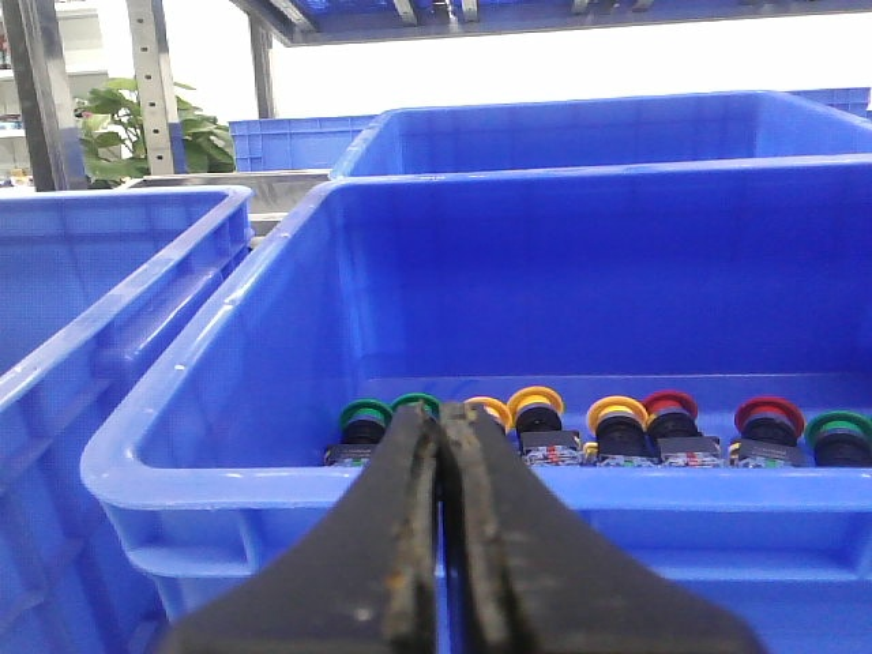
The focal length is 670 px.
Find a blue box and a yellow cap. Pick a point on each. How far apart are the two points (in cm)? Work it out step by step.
Blue box: pixel (106, 271), depth ≈ 47.0 cm
Yellow cap: pixel (616, 402), depth ≈ 42.9 cm
Offset across the image ≈ 35.4 cm
Depth offset = 47.0 − 42.9 = 4.1 cm
Straight-line distance = √(offset across the image² + depth offset²) = √(35.4² + 4.1²) = 35.6 cm
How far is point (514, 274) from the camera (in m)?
0.484
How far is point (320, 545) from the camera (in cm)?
7.3
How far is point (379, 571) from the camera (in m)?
0.067
